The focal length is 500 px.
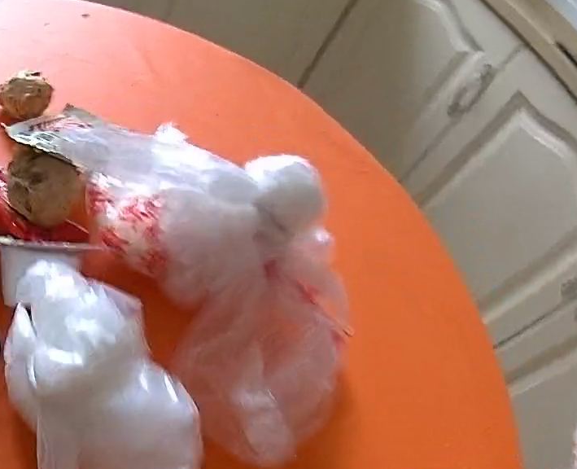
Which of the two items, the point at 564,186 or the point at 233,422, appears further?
the point at 564,186

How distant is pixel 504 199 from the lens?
3.190 feet

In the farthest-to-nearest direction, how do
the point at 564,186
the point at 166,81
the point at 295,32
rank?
the point at 295,32, the point at 564,186, the point at 166,81

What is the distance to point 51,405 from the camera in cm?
14.1

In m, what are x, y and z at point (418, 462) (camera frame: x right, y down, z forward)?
(0.081, 0.127, 0.273)

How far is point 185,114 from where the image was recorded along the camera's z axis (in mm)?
350

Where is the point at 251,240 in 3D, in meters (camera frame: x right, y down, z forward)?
(-0.016, 0.003, 0.216)

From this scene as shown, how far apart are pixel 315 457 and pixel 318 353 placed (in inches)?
2.14

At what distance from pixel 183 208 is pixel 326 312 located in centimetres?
9.2

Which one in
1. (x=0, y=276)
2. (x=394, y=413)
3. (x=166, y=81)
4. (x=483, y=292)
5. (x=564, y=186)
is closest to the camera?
(x=0, y=276)

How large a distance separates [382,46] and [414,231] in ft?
2.96

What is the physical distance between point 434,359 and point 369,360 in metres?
0.06

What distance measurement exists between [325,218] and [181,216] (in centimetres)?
16.1

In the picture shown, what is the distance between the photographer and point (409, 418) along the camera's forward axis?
288 mm

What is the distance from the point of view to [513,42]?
89.2cm

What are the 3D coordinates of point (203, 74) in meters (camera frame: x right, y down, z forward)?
(-0.061, -0.128, 0.390)

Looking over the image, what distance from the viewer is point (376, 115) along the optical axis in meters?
1.22

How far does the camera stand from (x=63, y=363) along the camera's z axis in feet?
0.47

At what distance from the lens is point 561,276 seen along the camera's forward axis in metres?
0.88

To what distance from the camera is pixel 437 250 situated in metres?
0.40

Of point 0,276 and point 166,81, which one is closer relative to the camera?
point 0,276

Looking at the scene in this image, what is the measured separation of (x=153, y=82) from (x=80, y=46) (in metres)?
0.06

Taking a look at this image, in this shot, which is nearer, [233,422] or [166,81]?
[233,422]
